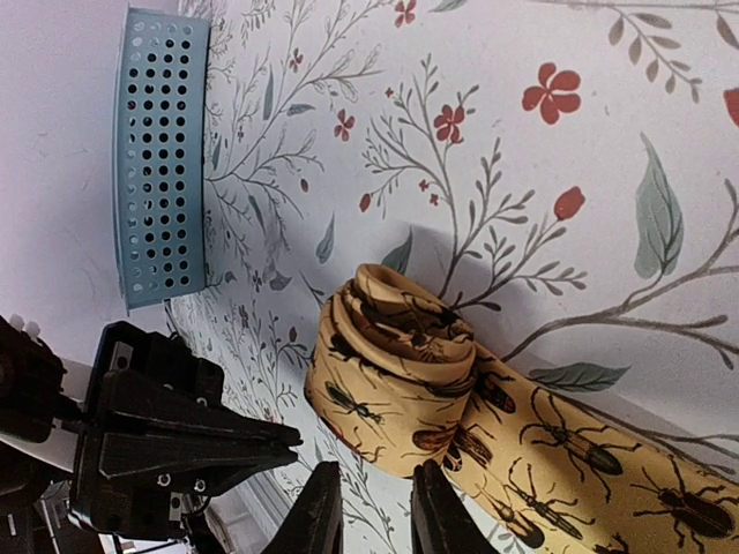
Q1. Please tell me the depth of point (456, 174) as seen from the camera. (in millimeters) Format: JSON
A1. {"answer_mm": 116}

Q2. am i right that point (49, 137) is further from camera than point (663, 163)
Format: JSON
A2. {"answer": true}

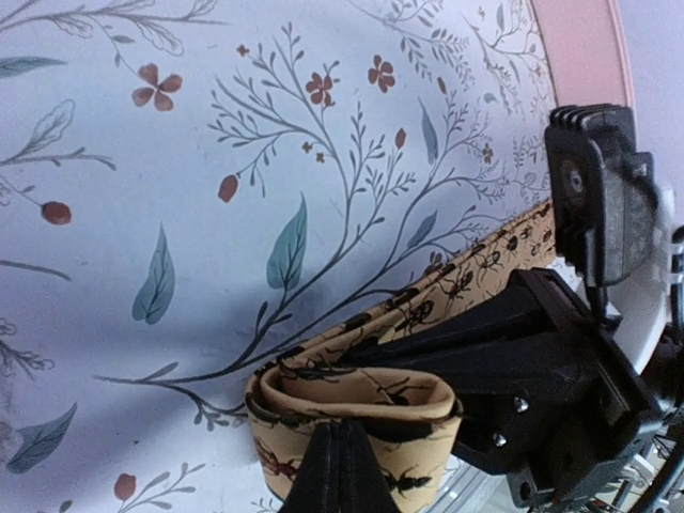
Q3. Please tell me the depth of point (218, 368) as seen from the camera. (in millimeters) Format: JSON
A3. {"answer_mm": 106}

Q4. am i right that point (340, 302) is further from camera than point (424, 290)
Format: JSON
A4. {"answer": false}

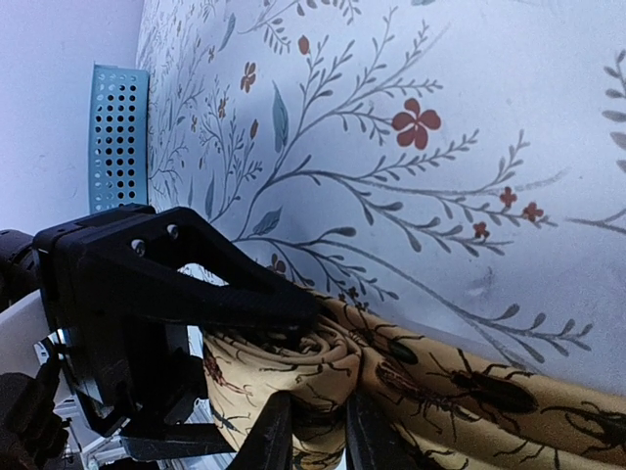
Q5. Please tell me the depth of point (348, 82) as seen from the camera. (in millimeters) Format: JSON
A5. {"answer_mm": 98}

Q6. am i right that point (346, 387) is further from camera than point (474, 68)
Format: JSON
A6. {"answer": true}

